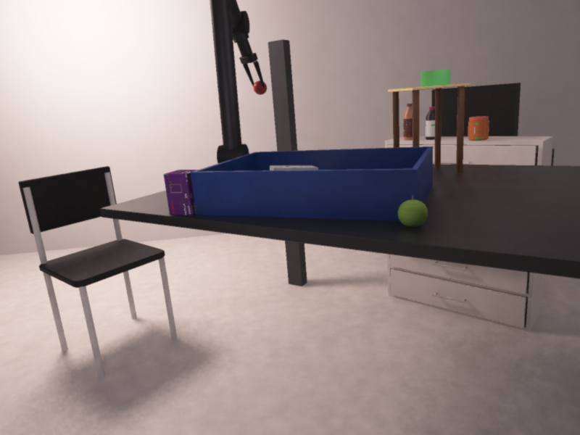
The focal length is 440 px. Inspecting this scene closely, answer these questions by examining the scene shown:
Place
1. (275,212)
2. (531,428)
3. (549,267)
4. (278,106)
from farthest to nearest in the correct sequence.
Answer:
(278,106), (531,428), (275,212), (549,267)

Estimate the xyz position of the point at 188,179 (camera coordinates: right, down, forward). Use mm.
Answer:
(-278, -104, 1212)

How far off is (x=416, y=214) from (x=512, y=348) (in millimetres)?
1312

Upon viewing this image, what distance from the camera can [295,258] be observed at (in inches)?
104.51

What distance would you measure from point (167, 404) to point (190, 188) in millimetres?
974

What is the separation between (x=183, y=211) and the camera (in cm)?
124.0

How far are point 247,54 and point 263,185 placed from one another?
40.64 inches

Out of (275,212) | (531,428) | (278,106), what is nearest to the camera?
(275,212)

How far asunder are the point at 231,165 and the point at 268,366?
96.9 cm

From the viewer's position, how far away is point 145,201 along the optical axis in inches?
57.58

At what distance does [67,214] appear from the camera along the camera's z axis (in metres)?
2.116

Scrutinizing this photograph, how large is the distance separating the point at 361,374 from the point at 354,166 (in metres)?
0.897

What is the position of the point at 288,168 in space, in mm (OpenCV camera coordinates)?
(-3, -143, 1293)

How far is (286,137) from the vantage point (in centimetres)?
246.2

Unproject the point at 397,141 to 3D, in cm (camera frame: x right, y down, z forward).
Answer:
(38.1, -26.8, 156.4)

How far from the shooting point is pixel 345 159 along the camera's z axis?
1.433m

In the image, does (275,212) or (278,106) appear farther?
(278,106)

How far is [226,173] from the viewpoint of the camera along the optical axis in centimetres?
116.5

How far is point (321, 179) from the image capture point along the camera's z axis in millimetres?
1070

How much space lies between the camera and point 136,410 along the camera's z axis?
170.0cm

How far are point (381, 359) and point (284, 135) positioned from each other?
1.280m

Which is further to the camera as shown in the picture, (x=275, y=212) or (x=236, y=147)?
(x=236, y=147)
